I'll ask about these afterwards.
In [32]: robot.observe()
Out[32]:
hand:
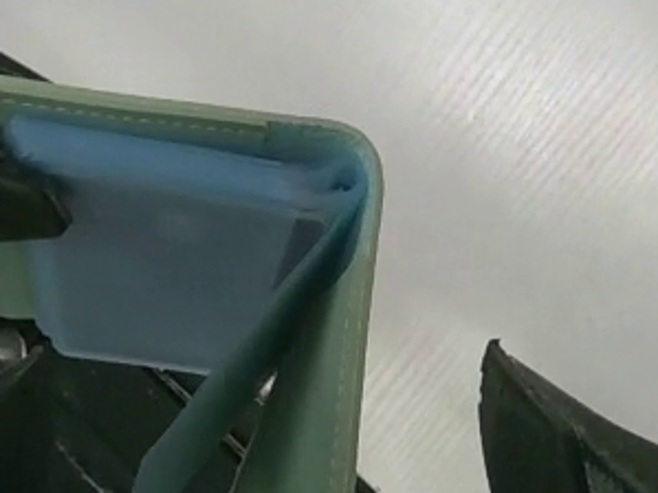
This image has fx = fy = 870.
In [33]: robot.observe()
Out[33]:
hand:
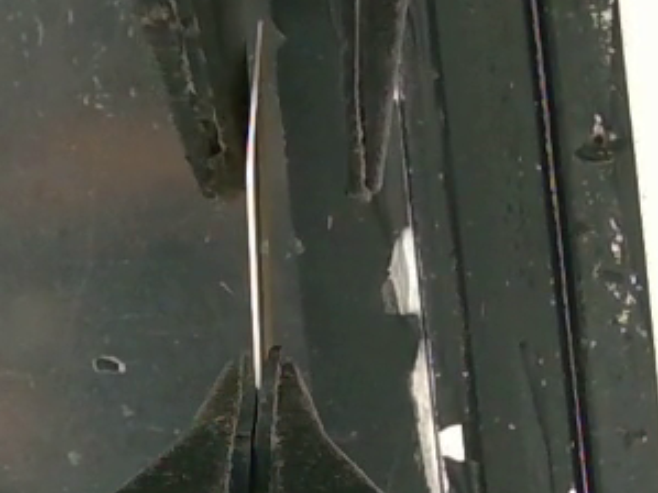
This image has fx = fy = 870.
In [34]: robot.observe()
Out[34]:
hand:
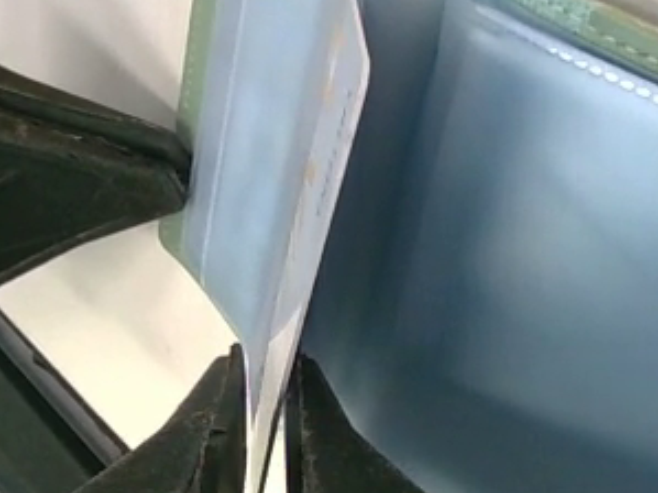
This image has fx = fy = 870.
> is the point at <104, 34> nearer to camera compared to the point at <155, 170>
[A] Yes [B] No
[B]
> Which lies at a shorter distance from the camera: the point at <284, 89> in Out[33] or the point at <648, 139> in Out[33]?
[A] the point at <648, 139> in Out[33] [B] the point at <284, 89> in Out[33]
[A]
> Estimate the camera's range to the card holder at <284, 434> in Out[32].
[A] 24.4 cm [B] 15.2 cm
[B]
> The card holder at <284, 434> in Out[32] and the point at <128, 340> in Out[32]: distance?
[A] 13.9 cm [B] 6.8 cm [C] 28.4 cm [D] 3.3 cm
[B]
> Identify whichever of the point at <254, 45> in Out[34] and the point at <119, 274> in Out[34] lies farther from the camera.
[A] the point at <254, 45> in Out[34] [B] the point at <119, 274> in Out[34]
[B]
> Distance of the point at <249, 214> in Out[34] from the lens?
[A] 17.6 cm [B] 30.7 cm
[A]
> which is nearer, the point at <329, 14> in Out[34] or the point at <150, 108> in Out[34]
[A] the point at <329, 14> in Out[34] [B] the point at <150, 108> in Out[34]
[A]
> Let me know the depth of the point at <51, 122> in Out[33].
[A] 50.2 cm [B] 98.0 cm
[A]
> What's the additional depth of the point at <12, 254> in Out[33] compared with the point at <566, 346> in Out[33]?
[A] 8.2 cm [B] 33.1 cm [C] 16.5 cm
[C]
